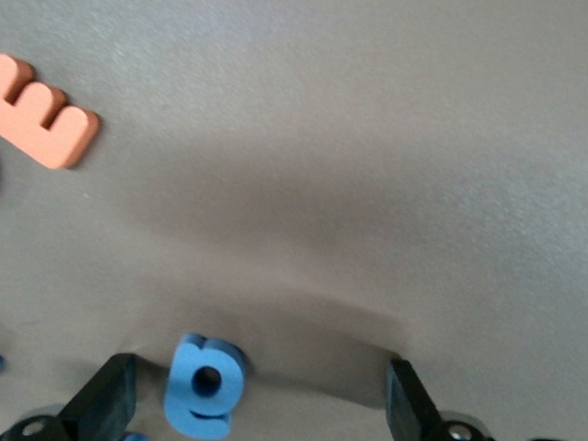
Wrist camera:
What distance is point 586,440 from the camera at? The camera is 153 millimetres from point 586,440.
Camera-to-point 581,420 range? Around 152 millimetres.
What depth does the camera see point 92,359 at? Roughly 144 millimetres.
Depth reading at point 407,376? Looks like 137 millimetres.
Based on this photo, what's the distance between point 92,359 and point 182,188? They're about 67 millimetres apart.
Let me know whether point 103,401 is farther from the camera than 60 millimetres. Yes
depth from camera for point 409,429 Close to 123 millimetres.
